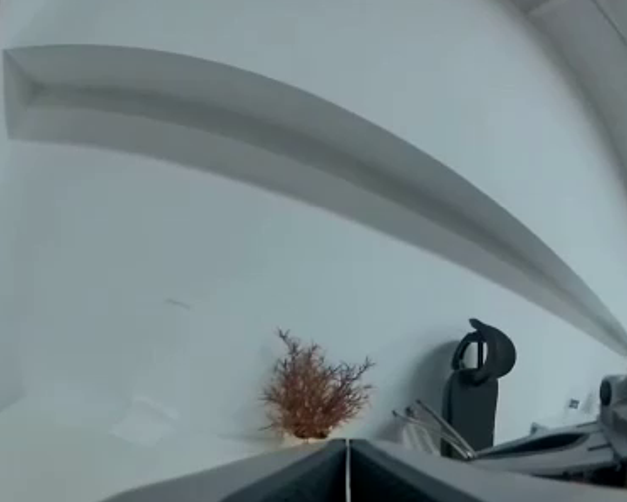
Question: Estimate depth: point (463, 289).
Answer: 729 millimetres

Question: What's the straight distance from point (487, 122) over to point (393, 341)?
Answer: 703 millimetres

Question: From where this photo was taken, how far away is point (309, 265)?
Answer: 594 millimetres

Question: What's the distance between point (524, 262) and point (522, 148)?
Answer: 463 millimetres

